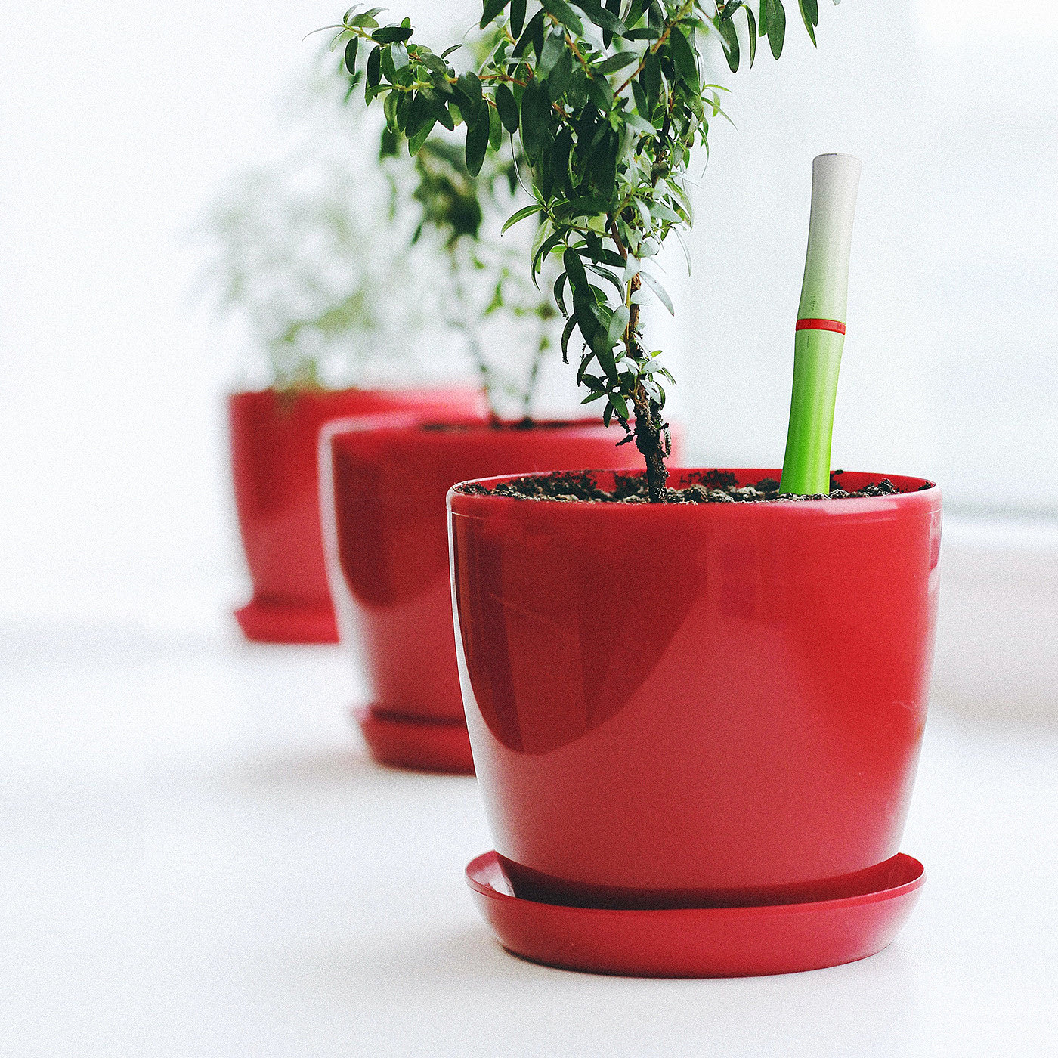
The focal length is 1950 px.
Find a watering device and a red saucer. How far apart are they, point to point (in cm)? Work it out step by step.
Watering device: at (821, 323), depth ≈ 61.7 cm
Red saucer: at (698, 931), depth ≈ 59.0 cm
Offset in the image plane ≈ 19.2 cm
Depth offset = 61.7 − 59.0 = 2.7 cm
Distance = √(offset in the image plane² + depth offset²) = √(19.2² + 2.7²) = 19.4 cm
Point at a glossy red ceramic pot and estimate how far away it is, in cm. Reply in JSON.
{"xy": [694, 690], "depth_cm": 58.1}
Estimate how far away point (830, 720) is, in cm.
58.5
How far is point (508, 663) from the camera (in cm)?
60.4
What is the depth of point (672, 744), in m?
0.584
